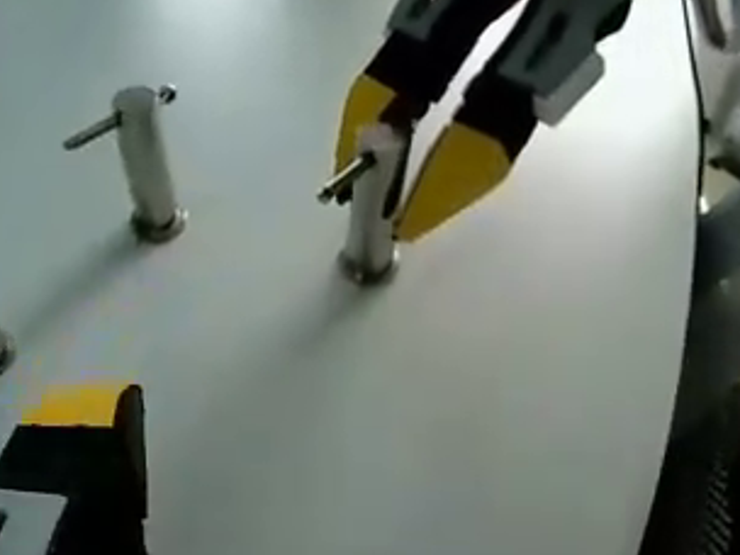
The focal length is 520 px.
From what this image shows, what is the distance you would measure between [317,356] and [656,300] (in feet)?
0.515

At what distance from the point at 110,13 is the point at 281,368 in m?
0.387

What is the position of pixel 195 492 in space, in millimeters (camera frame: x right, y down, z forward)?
(-56, 71, 148)

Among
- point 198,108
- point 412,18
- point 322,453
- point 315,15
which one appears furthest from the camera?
point 315,15

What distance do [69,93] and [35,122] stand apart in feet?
0.121

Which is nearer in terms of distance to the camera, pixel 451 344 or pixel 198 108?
pixel 451 344

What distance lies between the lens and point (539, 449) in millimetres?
169

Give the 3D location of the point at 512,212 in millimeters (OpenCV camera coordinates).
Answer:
(72, -32, 253)

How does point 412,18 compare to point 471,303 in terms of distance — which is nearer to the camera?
point 412,18

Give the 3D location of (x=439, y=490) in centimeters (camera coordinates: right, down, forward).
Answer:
(2.1, 7.1, 15.8)

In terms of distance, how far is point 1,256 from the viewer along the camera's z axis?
194 mm

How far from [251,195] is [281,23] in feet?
0.737

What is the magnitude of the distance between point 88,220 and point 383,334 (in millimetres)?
146

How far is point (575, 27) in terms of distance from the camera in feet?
0.516

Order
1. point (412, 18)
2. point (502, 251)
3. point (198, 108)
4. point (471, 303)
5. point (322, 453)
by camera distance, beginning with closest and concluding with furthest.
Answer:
point (322, 453)
point (412, 18)
point (471, 303)
point (502, 251)
point (198, 108)

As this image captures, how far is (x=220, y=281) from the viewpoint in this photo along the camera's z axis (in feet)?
0.677

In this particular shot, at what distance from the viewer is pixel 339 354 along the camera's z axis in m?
0.191

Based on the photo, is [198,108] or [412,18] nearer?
[412,18]

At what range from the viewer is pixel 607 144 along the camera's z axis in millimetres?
310

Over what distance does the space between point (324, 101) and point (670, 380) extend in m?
0.250

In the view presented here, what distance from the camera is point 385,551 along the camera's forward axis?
0.470ft

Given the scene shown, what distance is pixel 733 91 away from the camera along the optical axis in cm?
94.6

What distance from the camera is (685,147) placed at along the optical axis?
321 mm
